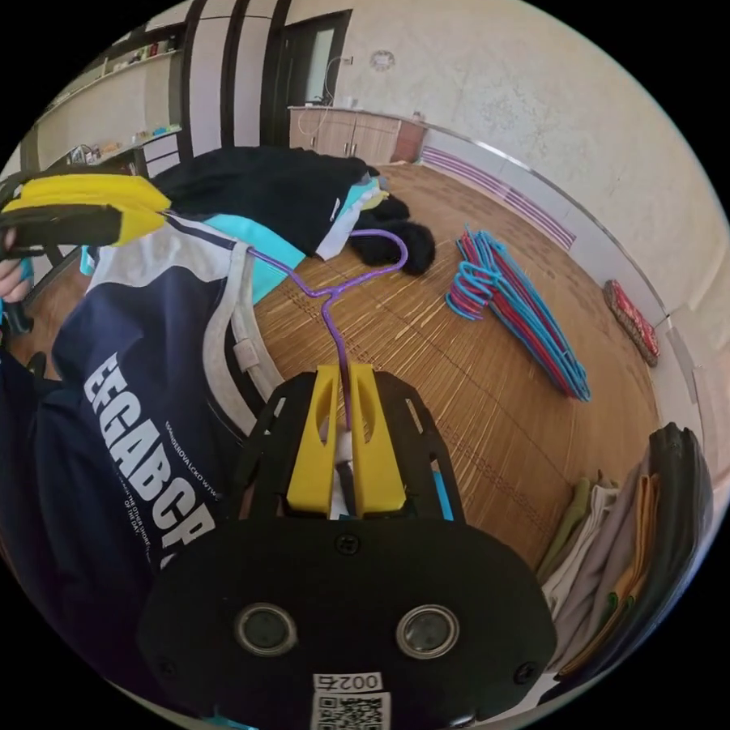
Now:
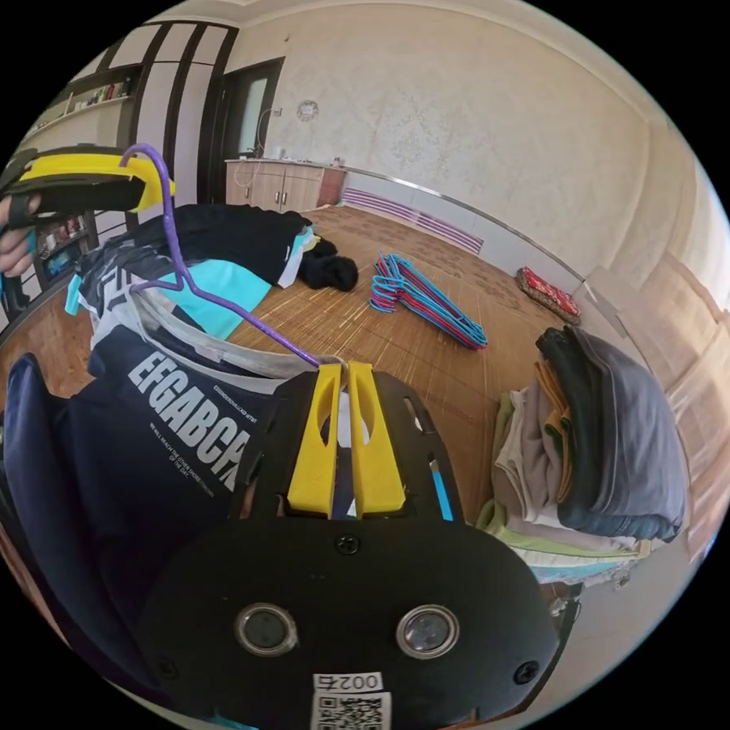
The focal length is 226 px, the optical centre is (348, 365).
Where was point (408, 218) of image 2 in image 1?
[495, 191]
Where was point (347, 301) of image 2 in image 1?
[414, 292]
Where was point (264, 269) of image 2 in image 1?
[298, 231]
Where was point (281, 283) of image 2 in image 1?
[321, 252]
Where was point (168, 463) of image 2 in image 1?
[123, 522]
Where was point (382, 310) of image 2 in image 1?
[463, 316]
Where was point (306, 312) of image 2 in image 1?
[350, 303]
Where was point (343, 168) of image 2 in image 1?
[424, 124]
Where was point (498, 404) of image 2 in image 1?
[573, 492]
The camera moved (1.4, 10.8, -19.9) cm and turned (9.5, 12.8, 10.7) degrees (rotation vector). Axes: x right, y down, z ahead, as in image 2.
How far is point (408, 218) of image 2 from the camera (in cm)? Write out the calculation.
Same point in image 1: (495, 191)
Lens distortion: too large to triangulate
Depth by eye ≈ 202.3 cm
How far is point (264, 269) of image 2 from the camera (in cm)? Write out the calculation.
Same point in image 1: (298, 231)
Lens distortion: too large to triangulate
Depth by eye ≈ 57.2 cm
